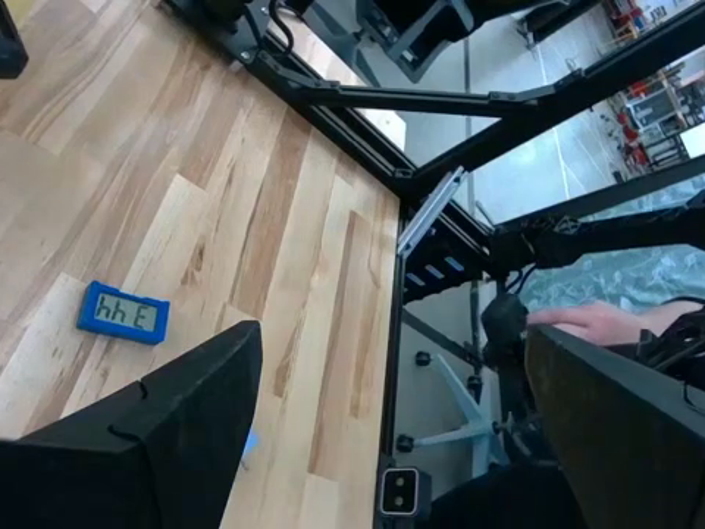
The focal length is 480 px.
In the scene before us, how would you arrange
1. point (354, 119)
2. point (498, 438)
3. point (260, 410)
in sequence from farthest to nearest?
point (498, 438) > point (354, 119) > point (260, 410)

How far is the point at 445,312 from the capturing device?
230.0 centimetres

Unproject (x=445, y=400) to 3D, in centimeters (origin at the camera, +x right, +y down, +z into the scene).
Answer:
(39.4, 57.5, 200.9)

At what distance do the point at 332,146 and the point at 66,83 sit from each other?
1.102 feet

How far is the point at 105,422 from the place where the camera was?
0.06 meters

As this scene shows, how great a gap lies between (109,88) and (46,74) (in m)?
0.05

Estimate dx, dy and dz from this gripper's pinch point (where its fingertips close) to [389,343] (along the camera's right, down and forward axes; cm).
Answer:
(3.8, 7.9, 49.2)

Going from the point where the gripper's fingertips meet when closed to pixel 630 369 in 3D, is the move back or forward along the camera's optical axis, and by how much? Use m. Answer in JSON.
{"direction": "back", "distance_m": 0.029}

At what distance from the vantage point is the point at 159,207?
43.4cm

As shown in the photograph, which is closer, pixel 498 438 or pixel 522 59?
pixel 498 438

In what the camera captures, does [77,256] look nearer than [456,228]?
Yes

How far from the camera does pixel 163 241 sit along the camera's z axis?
0.42 m

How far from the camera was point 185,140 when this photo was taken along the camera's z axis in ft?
1.58

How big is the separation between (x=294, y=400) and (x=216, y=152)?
0.889ft

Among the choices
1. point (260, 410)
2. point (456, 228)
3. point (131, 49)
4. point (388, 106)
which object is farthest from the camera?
point (456, 228)

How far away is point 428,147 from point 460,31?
2.699 ft

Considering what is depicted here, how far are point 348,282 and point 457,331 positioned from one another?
1816 millimetres

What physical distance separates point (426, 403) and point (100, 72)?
5.661 feet

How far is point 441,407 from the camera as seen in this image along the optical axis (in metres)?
1.96

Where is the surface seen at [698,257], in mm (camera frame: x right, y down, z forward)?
(1523, -29, 2085)

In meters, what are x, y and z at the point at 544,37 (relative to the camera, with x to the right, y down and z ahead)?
(1.754, -2.076, 4.354)

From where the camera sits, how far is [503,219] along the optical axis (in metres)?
2.99

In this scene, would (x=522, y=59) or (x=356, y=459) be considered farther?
(x=522, y=59)

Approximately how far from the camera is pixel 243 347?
0.09 m

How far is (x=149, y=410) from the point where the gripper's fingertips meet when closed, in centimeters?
5.8

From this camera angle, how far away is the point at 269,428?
17.04 inches

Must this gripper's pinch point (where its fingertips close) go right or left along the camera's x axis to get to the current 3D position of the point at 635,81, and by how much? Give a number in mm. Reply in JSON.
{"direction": "right", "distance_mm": 317}
